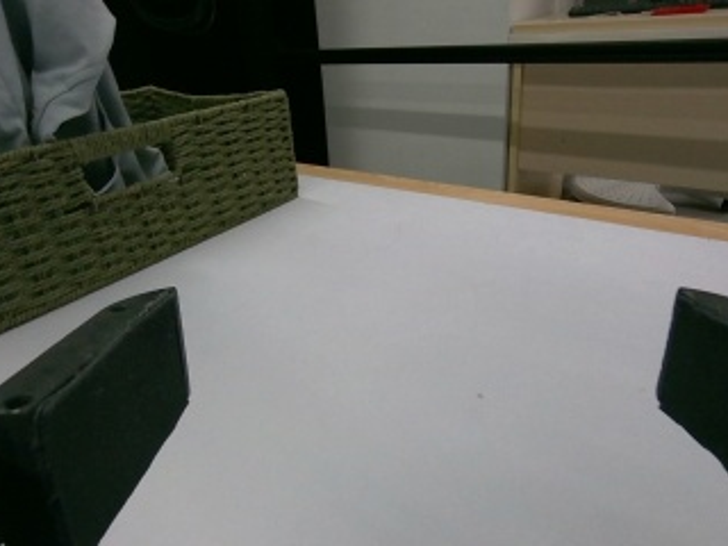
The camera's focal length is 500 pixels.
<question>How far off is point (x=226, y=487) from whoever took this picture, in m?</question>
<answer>0.228m</answer>
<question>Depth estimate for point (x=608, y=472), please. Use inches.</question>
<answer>8.5in</answer>
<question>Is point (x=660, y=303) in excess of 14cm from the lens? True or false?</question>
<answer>true</answer>
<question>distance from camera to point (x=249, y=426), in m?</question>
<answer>0.261m</answer>
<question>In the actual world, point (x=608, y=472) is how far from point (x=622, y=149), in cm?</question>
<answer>141.0cm</answer>
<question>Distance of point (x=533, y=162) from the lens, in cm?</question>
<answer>156.1cm</answer>
